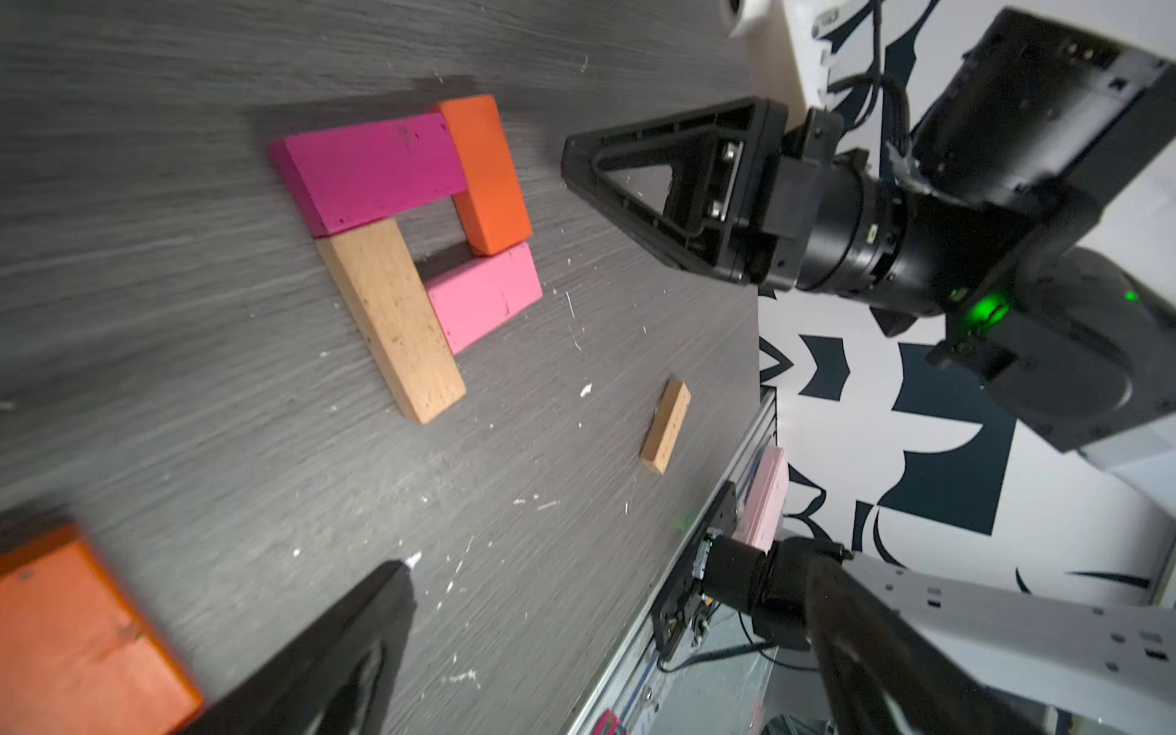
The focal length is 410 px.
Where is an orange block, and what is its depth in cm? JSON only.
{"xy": [487, 172], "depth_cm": 18.6}
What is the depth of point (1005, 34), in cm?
14.9
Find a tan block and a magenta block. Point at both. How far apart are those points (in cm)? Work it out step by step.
Tan block: pixel (394, 319), depth: about 15.8 cm
Magenta block: pixel (375, 172), depth: about 14.7 cm
Offset in the image plane: about 4.9 cm
Depth offset = 15.8 - 14.7 = 1.1 cm
Distance = sqrt(offset in the image plane^2 + depth offset^2) = sqrt(4.9^2 + 1.1^2) = 5.0 cm
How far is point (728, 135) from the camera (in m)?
0.162
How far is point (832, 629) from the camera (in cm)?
8.5
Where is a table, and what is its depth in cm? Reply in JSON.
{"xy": [190, 414], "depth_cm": 12.4}
